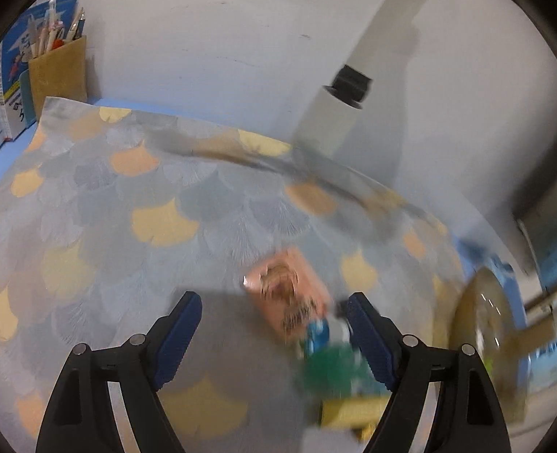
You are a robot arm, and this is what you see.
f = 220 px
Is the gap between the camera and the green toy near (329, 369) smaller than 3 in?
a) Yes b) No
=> b
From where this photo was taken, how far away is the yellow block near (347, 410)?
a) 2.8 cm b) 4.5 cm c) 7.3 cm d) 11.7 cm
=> d
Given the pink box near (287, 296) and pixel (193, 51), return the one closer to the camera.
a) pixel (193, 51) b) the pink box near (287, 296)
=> b
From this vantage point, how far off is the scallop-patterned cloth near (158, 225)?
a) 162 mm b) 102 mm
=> a
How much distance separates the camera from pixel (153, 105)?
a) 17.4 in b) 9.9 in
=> b
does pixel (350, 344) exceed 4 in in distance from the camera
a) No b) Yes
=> b
